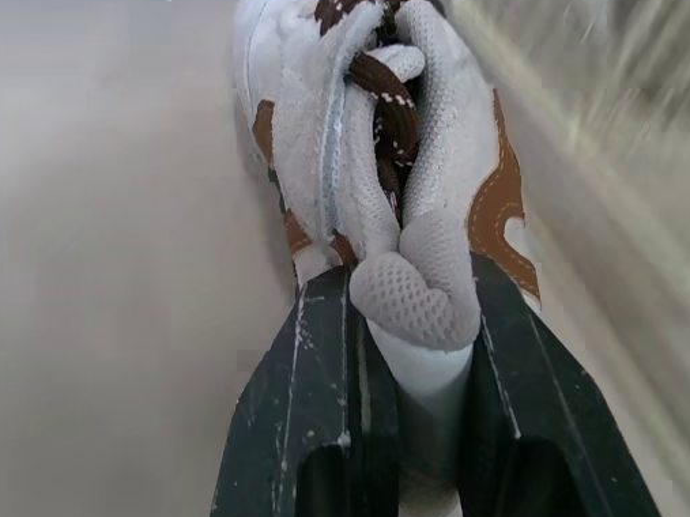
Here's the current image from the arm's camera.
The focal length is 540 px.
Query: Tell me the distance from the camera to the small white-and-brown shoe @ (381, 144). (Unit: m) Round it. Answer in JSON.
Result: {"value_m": 0.08}
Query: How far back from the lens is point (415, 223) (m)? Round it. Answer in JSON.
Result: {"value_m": 0.07}
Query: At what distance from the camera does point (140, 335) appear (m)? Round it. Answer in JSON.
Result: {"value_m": 0.11}
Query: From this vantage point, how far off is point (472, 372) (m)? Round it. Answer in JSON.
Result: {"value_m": 0.06}
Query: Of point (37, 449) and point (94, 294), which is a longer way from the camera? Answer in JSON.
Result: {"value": "point (94, 294)"}
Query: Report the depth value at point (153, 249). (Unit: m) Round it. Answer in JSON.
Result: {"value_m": 0.13}
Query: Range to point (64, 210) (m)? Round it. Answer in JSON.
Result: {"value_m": 0.13}
